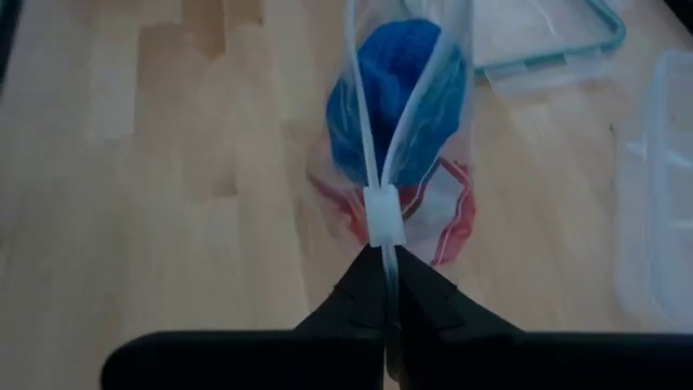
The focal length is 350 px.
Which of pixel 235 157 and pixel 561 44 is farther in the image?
pixel 561 44

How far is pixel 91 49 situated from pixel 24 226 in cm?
18.6

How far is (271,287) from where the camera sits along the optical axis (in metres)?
0.26

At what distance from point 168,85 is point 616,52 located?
0.47 m

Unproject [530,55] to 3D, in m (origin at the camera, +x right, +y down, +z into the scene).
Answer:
(0.185, -0.145, 0.359)

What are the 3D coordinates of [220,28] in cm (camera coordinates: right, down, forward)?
(-13.6, -17.5, 36.5)

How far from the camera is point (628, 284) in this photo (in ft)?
0.88

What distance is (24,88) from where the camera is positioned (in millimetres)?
323

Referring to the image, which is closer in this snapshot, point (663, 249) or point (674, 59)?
point (663, 249)

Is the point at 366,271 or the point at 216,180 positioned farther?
the point at 216,180

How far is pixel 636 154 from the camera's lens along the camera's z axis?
1.065 ft

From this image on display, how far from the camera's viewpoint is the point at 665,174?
1.039ft

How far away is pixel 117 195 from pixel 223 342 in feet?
1.00

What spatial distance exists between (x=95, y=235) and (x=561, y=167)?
0.39 meters

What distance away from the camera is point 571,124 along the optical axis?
0.34 meters

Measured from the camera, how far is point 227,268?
0.26 m

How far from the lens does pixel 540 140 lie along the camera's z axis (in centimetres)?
32.6
